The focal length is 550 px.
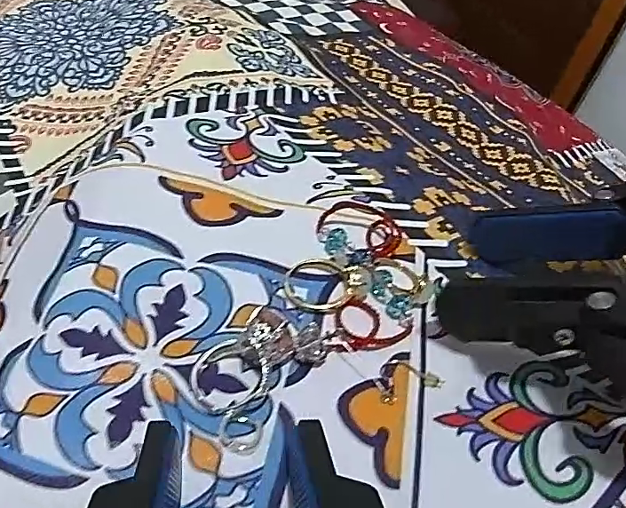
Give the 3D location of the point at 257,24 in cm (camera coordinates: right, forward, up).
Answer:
(-3.1, 32.5, 14.7)

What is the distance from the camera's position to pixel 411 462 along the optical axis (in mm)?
124

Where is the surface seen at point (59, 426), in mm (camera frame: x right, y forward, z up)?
(-63, 121, -43)

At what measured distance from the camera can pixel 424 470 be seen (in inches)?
4.80

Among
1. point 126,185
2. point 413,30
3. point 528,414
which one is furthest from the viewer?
point 413,30

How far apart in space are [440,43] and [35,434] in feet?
1.176

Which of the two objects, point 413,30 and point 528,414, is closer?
point 528,414

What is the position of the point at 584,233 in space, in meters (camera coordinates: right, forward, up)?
(0.086, 0.157, 0.008)

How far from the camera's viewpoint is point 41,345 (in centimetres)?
13.8

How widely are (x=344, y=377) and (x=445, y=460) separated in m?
0.036

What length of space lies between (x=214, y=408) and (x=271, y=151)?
0.117 metres

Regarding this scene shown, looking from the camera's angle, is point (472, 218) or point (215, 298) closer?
point (215, 298)

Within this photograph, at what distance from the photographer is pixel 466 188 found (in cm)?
23.2

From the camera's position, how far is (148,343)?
0.143 meters

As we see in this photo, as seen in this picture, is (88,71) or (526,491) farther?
(88,71)

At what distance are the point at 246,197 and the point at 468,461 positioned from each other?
0.116 m

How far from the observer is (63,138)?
0.750 ft

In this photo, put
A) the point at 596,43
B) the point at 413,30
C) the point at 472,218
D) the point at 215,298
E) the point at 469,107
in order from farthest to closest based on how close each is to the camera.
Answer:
the point at 596,43 → the point at 413,30 → the point at 469,107 → the point at 472,218 → the point at 215,298

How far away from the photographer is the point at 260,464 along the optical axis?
0.401 ft

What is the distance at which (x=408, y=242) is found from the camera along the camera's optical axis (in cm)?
18.9

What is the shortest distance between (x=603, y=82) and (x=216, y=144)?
122.9cm

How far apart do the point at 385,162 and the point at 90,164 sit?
12.0 cm

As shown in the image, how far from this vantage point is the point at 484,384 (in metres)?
0.145
